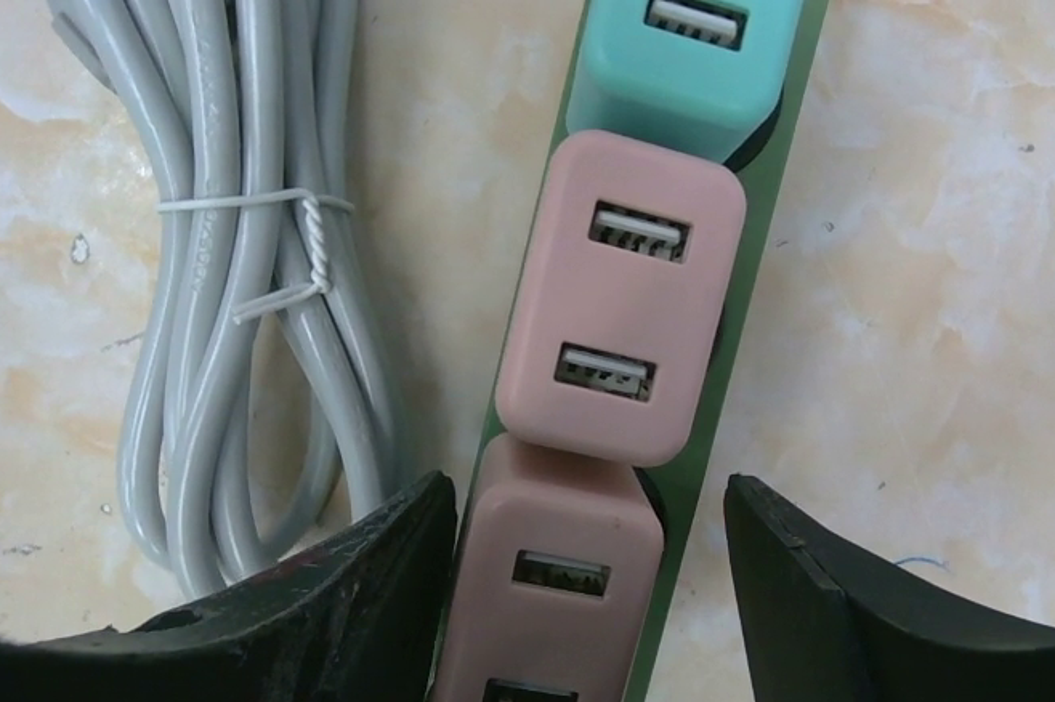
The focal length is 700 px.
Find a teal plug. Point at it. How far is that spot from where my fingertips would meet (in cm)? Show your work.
Where the fingertips would meet: at (596, 485), depth: about 14.9 cm
Teal plug: at (682, 60), depth: about 8.5 cm
Forward = object depth - fingertip depth = 8.5 - 14.9 = -6.4 cm
Right of the fingertips: about 1.2 cm
Down from the fingertips: about -6.1 cm
Straight-line distance = sqrt(forward^2 + right^2 + down^2) = sqrt((-6.4)^2 + 1.2^2 + (-6.1)^2) = 8.9 cm
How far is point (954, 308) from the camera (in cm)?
17.3
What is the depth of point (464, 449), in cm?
16.3
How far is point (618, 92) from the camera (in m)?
0.086
